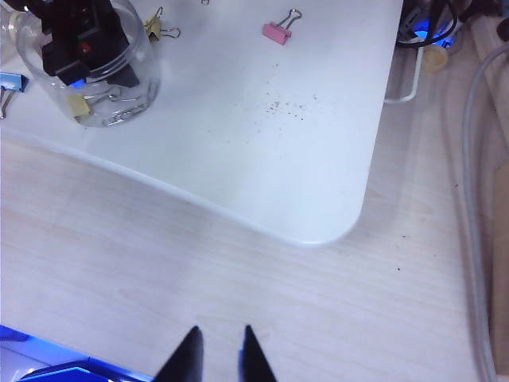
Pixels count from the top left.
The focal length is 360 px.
Query: If you want to line up with the pink clip located at (278, 30), is it a left or a right move? Format: JSON
Result: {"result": "right"}
Query: Robot, how far forward along the gripper's pointing direction is the pink clip located at (278, 30) from your fingertips? In cm, please. Round it. Format: JSON
Result: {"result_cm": 34}
